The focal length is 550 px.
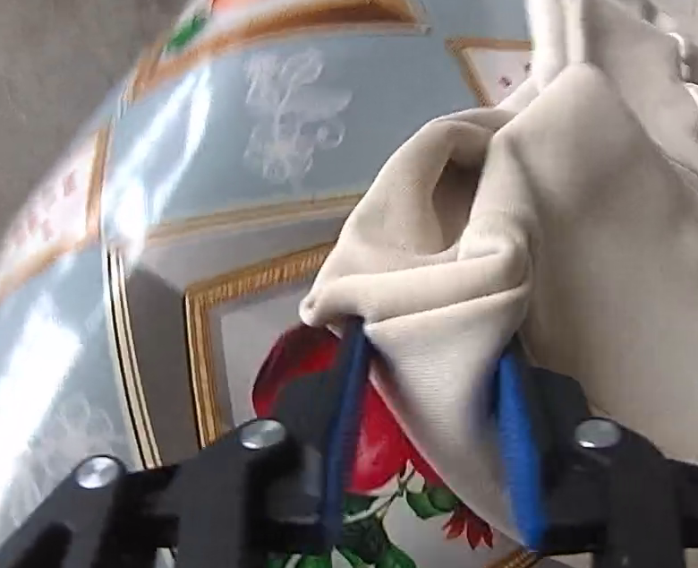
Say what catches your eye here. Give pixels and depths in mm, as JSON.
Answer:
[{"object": "light blue patterned sheet", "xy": [268, 127], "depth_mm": 177}, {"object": "cream garment", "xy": [681, 244], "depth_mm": 160}]

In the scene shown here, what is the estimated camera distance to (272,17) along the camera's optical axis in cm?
20.7

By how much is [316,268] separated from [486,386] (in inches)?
2.75

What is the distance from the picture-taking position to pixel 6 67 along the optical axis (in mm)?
707

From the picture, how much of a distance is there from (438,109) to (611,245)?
0.086 metres

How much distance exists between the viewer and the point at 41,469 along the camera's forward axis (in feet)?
0.398

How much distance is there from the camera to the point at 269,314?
5.91 inches

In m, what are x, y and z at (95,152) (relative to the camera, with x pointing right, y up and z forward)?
(-0.094, 0.044, 0.181)

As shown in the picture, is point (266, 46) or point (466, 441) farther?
point (266, 46)

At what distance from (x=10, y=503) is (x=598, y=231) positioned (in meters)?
0.181

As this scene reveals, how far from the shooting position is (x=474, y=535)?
134 mm

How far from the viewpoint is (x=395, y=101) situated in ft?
0.636

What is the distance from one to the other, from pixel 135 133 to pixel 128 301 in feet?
0.226

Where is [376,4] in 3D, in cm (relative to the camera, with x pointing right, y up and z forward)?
(0.9, 12.0, 21.7)

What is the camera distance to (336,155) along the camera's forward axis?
0.581 ft

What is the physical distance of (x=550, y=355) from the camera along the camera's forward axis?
13.4 centimetres

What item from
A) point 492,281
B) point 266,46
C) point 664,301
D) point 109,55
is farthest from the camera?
point 109,55

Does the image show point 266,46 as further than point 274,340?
Yes
